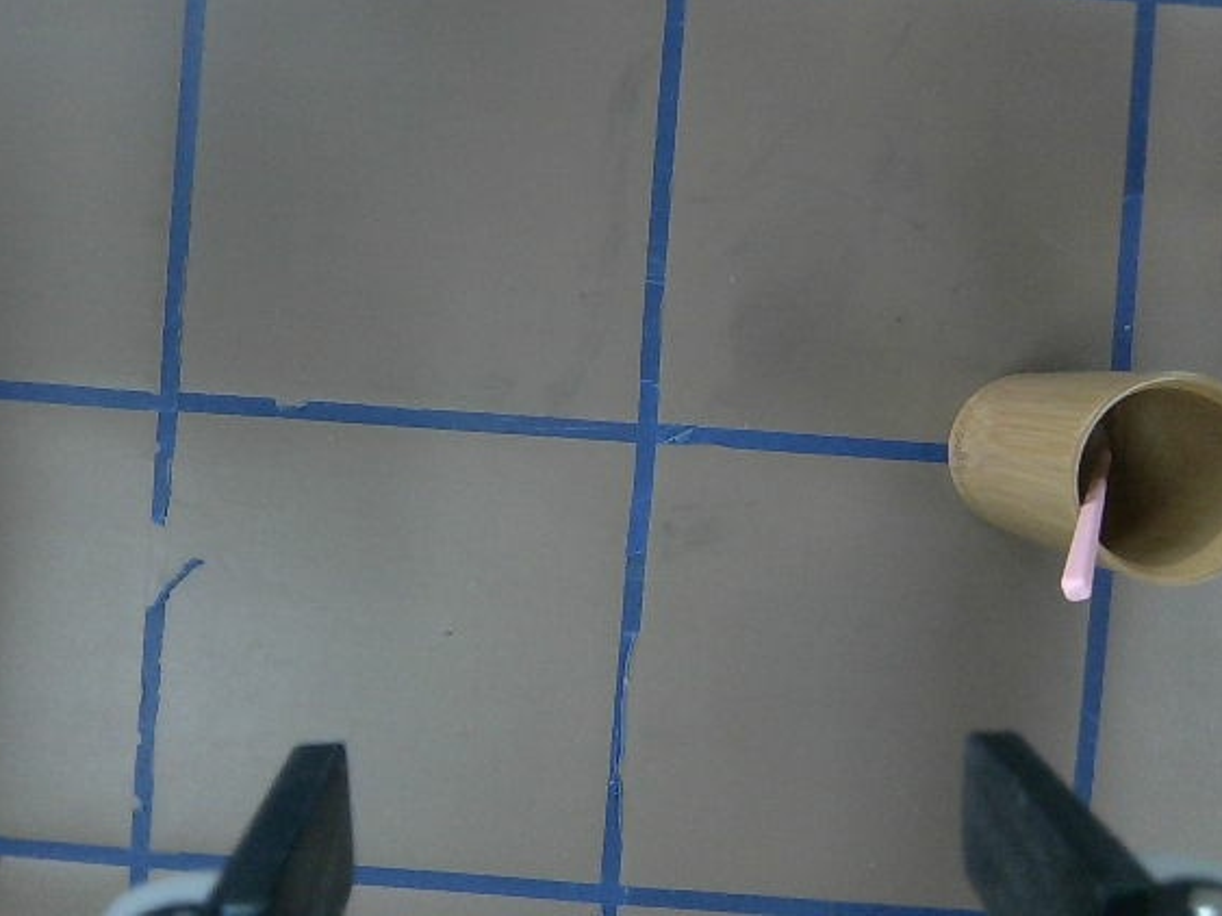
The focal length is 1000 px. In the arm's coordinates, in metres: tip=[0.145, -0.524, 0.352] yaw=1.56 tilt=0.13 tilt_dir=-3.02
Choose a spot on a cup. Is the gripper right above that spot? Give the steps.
Cup: pixel (1186, 487)
Spot straight below the gripper: (613, 531)
Offset right in the image: about 0.246 m
Offset up in the image: about 0.025 m
Image right, in the arm's axes = (cos(yaw), sin(yaw)) = (cos(1.56), sin(1.56)) = (0.011, 1.000)
Image up, in the arm's axes = (-sin(yaw), cos(yaw)) = (-1.000, 0.011)
Move = offset right * image right + offset up * image up = 0.246 * (0.011, 1.000) + 0.025 * (-1.000, 0.011) = (-0.022, 0.246) m
New position = tip + move = (0.145, -0.524) + (-0.022, 0.246) = (0.123, -0.278) m
Distance to move = sqrt((-0.022)^2 + 0.246^2) = 0.247 m
Lined up (within 0.02 m)? 0.247 >= 0.02, so no
